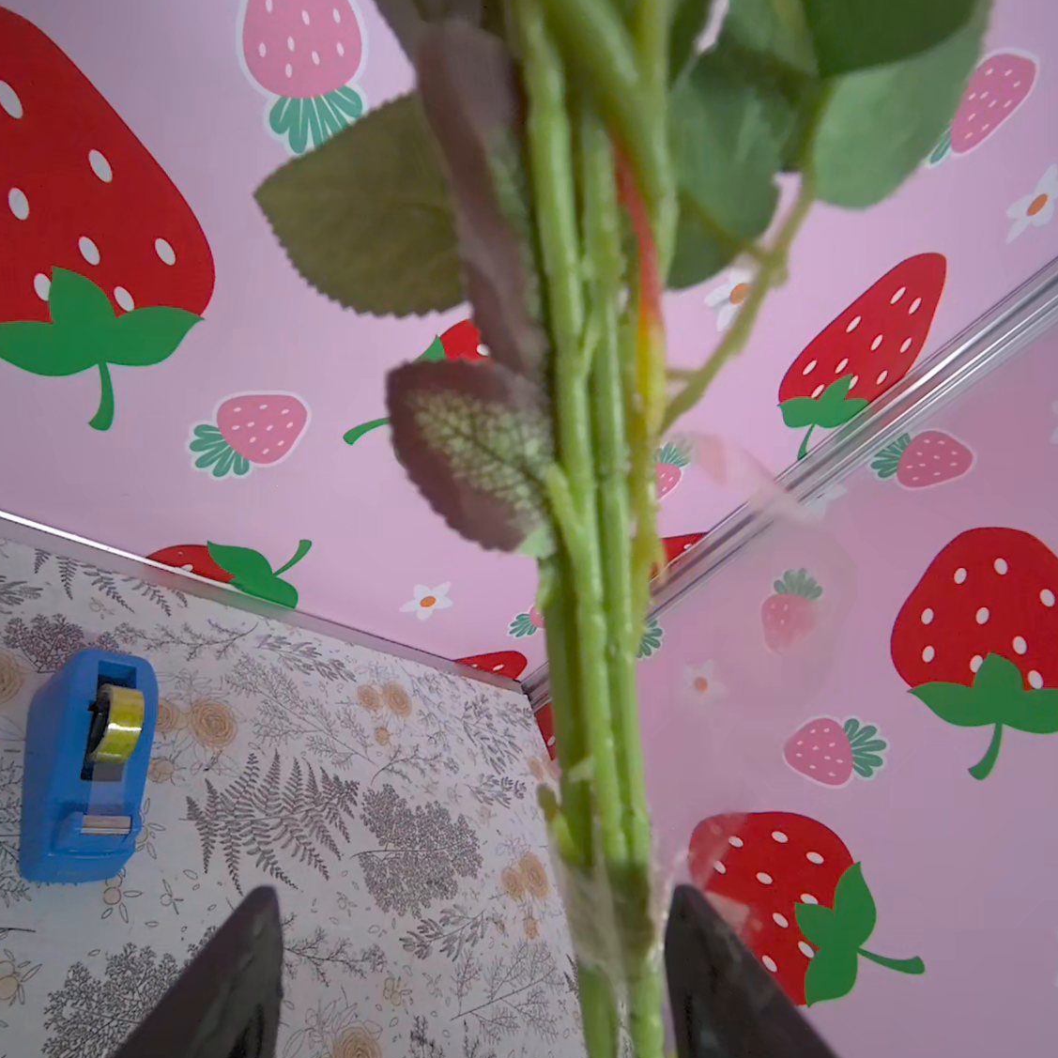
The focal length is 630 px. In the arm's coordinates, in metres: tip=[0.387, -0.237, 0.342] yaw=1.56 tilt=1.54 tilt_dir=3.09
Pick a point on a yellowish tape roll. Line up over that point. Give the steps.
Yellowish tape roll: pixel (118, 700)
Where the gripper would land: (482, 908)
Offset right in the image ≈ -0.043 m
Offset up in the image ≈ 0.222 m
Image right, in the arm's axes = (cos(yaw), sin(yaw)) = (cos(1.56), sin(1.56)) = (0.011, 1.000)
Image up, in the arm's axes = (-sin(yaw), cos(yaw)) = (-1.000, 0.011)
Move = offset right · image right + offset up · image up = -0.043 · (0.011, 1.000) + 0.222 · (-1.000, 0.011) = (-0.222, -0.041) m
New position = tip + move = (0.387, -0.237) + (-0.222, -0.041) = (0.165, -0.278) m
Distance to move = √((-0.222)² + (-0.041)²) = 0.226 m
Lined up to begin with (within 0.02 m)? 0.226 ≥ 0.02, so no
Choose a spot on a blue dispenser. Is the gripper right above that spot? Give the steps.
Blue dispenser: pixel (86, 751)
Where the gripper would land: (482, 908)
Offset right in the image ≈ -0.041 m
Offset up in the image ≈ 0.202 m
Image right, in the arm's axes = (cos(yaw), sin(yaw)) = (cos(1.56), sin(1.56)) = (0.011, 1.000)
Image up, in the arm's axes = (-sin(yaw), cos(yaw)) = (-1.000, 0.011)
Move = offset right · image right + offset up · image up = -0.041 · (0.011, 1.000) + 0.202 · (-1.000, 0.011) = (-0.202, -0.039) m
New position = tip + move = (0.387, -0.237) + (-0.202, -0.039) = (0.185, -0.276) m
Distance to move = √((-0.202)² + (-0.039)²) = 0.206 m
Lined up (within 0.02 m)? 0.206 ≥ 0.02, so no
